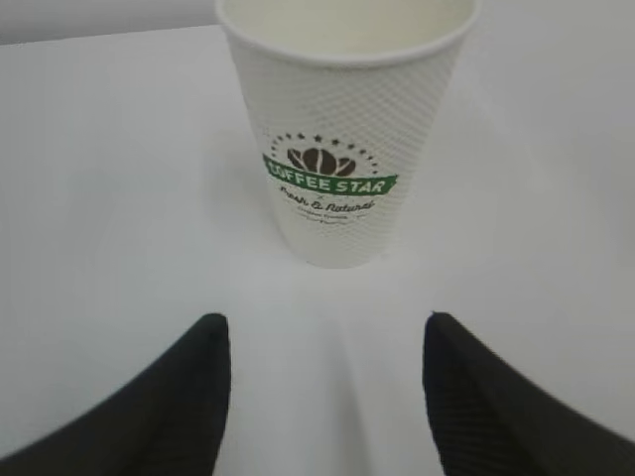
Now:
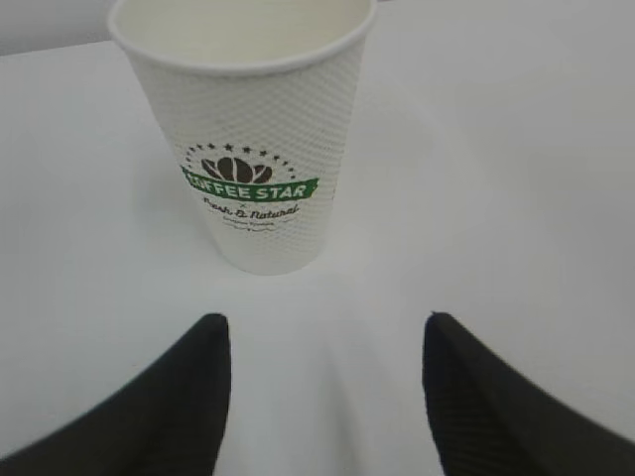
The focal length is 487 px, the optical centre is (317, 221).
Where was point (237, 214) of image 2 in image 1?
[313, 205]
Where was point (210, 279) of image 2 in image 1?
[276, 267]
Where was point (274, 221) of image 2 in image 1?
[348, 215]
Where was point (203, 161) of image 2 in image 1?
[289, 150]
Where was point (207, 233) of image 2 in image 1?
[274, 222]
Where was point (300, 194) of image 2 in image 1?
[378, 190]
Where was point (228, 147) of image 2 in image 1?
[318, 138]
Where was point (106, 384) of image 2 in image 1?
hidden
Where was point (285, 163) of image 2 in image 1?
[370, 157]
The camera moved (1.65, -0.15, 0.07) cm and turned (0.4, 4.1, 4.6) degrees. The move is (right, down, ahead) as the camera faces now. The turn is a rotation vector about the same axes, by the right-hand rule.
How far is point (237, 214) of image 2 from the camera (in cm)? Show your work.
Match in image 1: (313, 205)
Lens distortion: small
With the camera's turn undone = (313, 205) rotated by (-0.4, -4.1, -4.6) degrees = (277, 210)
Shift in x = 277 - 237 = 40 px
Pixels from centre = 277 - 317 = -40 px
Depth = (focal length · move right - pixels from centre · move ahead) / shift = (487 · 1.65 - (-40) · 0.07) / 40 = (803.55 - (-2.8)) / 40 = 806.35 / 40 = 20.2 cm
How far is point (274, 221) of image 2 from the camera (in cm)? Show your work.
Match in image 1: (348, 215)
Lens distortion: small
With the camera's turn undone = (348, 215) rotated by (-0.4, -4.1, -4.6) degrees = (313, 217)
Shift in x = 313 - 274 = 39 px
Pixels from centre = 313 - 317 = -4 px
Depth = (focal length · move right - pixels from centre · move ahead) / shift = (487 · 1.65 - (-4) · 0.07) / 39 = (803.55 - (-0.28)) / 39 = 803.83 / 39 = 20.6 cm
